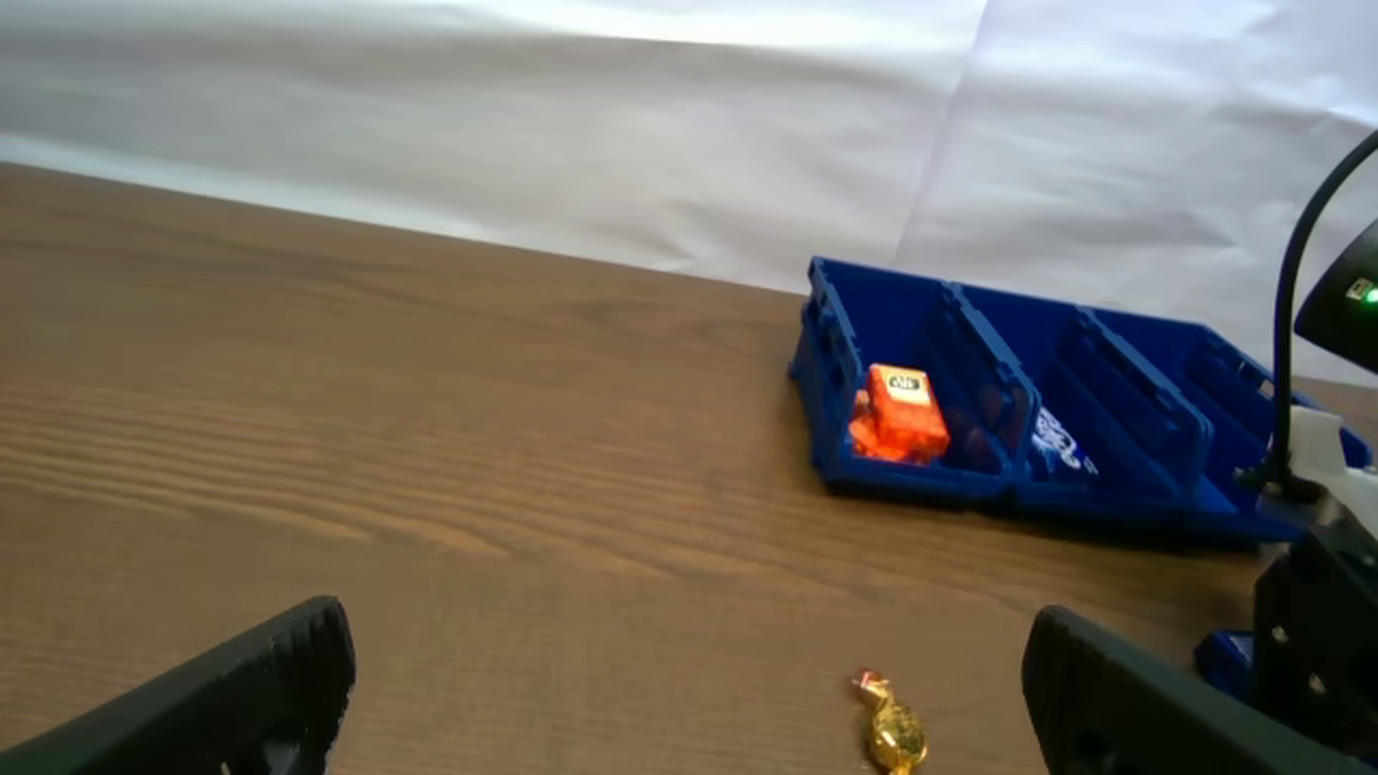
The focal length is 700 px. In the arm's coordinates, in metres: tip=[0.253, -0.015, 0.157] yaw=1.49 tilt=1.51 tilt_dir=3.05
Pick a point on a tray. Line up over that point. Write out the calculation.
Tray: at (1120, 461)
Spot straight below the gripper: below the picture
Error right in the picture ≈ 0.279 m
Error up in the picture ≈ 0.291 m
Picture right, in the arm's axes = (cos(yaw), sin(yaw)) = (cos(1.49), sin(1.49)) = (0.081, 0.997)
Picture up, in the arm's axes = (-sin(yaw), cos(yaw)) = (-0.997, 0.081)
Move = error right × picture right + error up × picture up = 0.279 × (0.081, 0.997) + 0.291 × (-0.997, 0.081) = (-0.268, 0.302) m
Target = tip + move = (0.253, -0.015) + (-0.268, 0.302) = (-0.015, 0.287) m
Length of the move = √((-0.268)² + 0.302²) = 0.404 m
Lined up already (within 0.02 m)? 0.404 ≥ 0.02, so no
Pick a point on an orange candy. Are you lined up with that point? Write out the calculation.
Orange candy: at (905, 410)
Spot straight below the gripper: below the picture
Error right in the picture ≈ 0.136 m
Error up in the picture ≈ 0.277 m
Picture right, in the arm's axes = (cos(yaw), sin(yaw)) = (cos(1.49), sin(1.49)) = (0.081, 0.997)
Picture up, in the arm's axes = (-sin(yaw), cos(yaw)) = (-0.997, 0.081)
Move = error right × picture right + error up × picture up = 0.136 × (0.081, 0.997) + 0.277 × (-0.997, 0.081) = (-0.265, 0.158) m
Target = tip + move = (0.253, -0.015) + (-0.265, 0.158) = (-0.012, 0.143) m
Length of the move = √((-0.265)² + 0.158²) = 0.309 m
Lined up (within 0.02 m)? 0.309 ≥ 0.02, so no
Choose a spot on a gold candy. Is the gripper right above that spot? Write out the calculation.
Gold candy: at (894, 728)
Spot straight below the gripper: below the picture
Error right in the picture ≈ 0.106 m
Error up in the picture ≈ 0.101 m
Picture right, in the arm's axes = (cos(yaw), sin(yaw)) = (cos(1.49), sin(1.49)) = (0.081, 0.997)
Picture up, in the arm's axes = (-sin(yaw), cos(yaw)) = (-0.997, 0.081)
Move = error right × picture right + error up × picture up = 0.106 × (0.081, 0.997) + 0.101 × (-0.997, 0.081) = (-0.092, 0.114) m
Target = tip + move = (0.253, -0.015) + (-0.092, 0.114) = (0.161, 0.099) m
Length of the move = √((-0.092)² + 0.114²) = 0.146 m
Lined up (within 0.02 m)? 0.146 ≥ 0.02, so no
